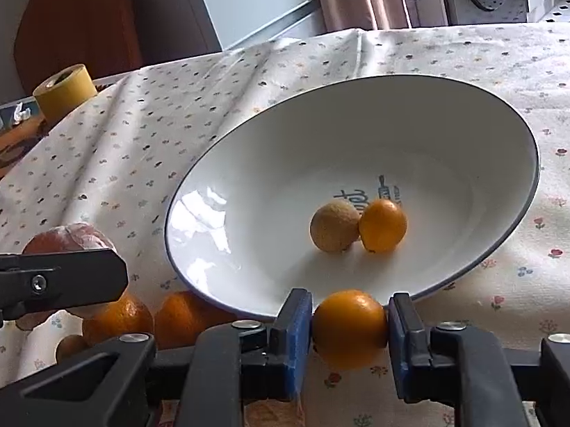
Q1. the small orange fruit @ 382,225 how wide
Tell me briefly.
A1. 1.0 in wide.

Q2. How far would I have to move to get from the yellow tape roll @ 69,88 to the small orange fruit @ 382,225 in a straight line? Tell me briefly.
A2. The distance is about 19.8 in.

